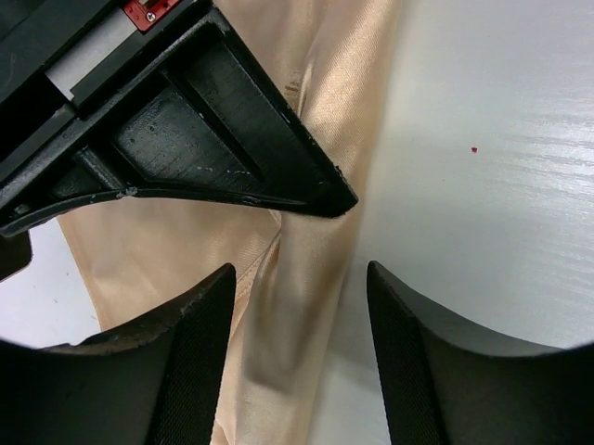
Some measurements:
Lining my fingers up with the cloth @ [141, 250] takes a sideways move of 0.101 m to the left.
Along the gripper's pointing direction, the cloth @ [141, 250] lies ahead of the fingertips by 0.054 m.
